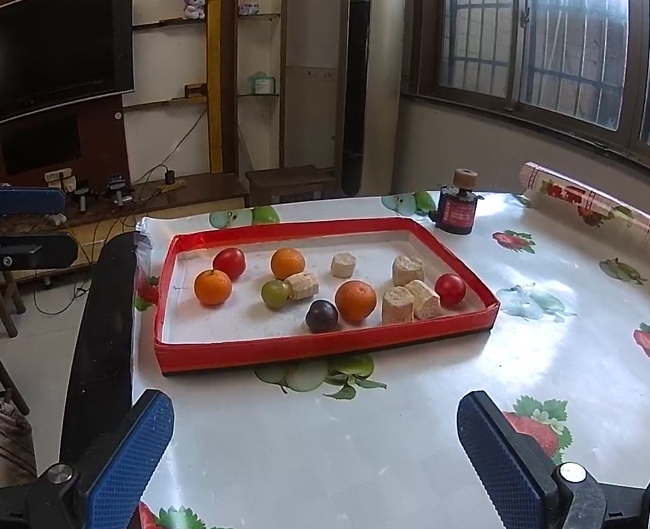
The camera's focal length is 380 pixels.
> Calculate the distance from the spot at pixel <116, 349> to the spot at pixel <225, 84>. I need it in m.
Close to 2.01 metres.
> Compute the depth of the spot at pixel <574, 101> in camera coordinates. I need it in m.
Somewhere near 1.36 metres.
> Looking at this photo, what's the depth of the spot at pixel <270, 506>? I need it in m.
The depth is 0.18 metres.
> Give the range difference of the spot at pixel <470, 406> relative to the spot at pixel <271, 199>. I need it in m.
Roughly -1.59 metres.
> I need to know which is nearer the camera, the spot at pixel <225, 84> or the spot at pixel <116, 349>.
The spot at pixel <116, 349> is in front.
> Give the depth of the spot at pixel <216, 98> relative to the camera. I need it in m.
About 1.95 metres from the camera.
